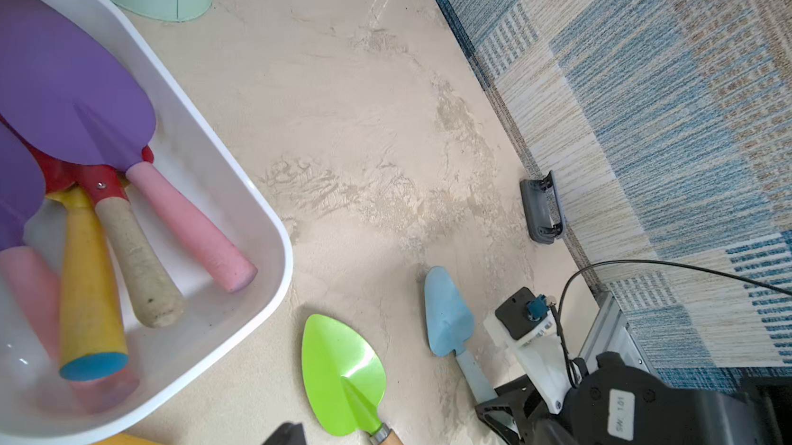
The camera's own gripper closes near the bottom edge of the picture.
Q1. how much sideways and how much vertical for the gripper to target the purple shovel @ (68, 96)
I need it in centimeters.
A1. 21.6 cm left and 8.3 cm up, then it's aligned.

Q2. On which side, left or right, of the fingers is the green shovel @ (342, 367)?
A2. The answer is left.

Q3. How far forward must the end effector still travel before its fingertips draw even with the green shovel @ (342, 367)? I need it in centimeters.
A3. 14.9 cm ahead.

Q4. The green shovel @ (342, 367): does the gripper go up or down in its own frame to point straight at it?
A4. For pointing at the green shovel @ (342, 367), the required vertical shift in the tool frame is down.

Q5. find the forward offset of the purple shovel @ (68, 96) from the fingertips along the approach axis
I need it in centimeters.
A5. 15.3 cm ahead.

